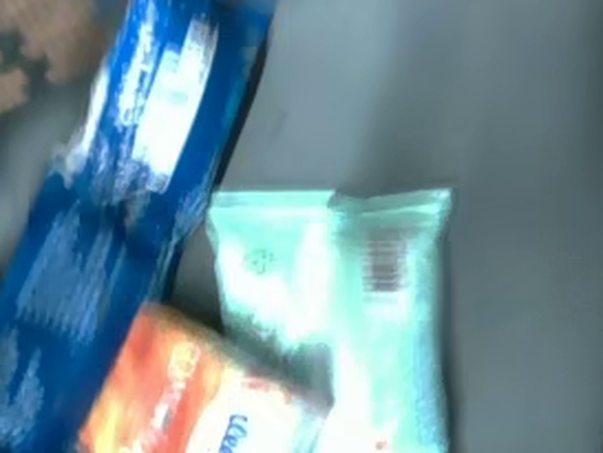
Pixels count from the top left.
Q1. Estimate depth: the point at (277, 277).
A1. About 0.249 meters from the camera.

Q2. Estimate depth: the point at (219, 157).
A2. About 0.265 meters from the camera.

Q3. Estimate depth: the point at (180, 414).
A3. About 0.226 meters from the camera.

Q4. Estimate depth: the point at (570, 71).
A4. About 0.277 meters from the camera.

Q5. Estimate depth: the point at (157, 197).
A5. About 0.259 meters from the camera.

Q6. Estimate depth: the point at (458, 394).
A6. About 0.268 meters from the camera.

